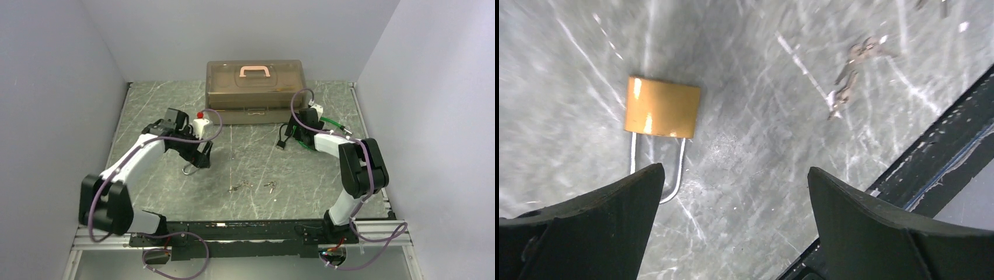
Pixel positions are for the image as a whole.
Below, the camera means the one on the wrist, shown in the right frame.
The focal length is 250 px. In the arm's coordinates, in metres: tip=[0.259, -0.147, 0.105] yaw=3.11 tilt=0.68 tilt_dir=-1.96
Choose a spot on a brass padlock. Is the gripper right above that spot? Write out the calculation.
Brass padlock: pixel (662, 108)
Going straight down, the gripper lands at: (712, 134)
Offset right in the picture ≈ -0.042 m
Offset up in the picture ≈ 0.029 m
Picture right, in the arm's axes = (cos(yaw), sin(yaw)) = (cos(3.11), sin(3.11)) = (-1.000, 0.032)
Picture up, in the arm's axes = (-sin(yaw), cos(yaw)) = (-0.032, -1.000)
Move = offset right · picture right + offset up · picture up = -0.042 · (-1.000, 0.032) + 0.029 · (-0.032, -1.000) = (0.041, -0.030) m
Target = tip + move = (0.259, -0.147) + (0.041, -0.030) = (0.300, -0.177) m
Distance to move = √(0.041² + (-0.030)²) = 0.051 m
Lined up (within 0.02 m)? 0.051 ≥ 0.02, so no
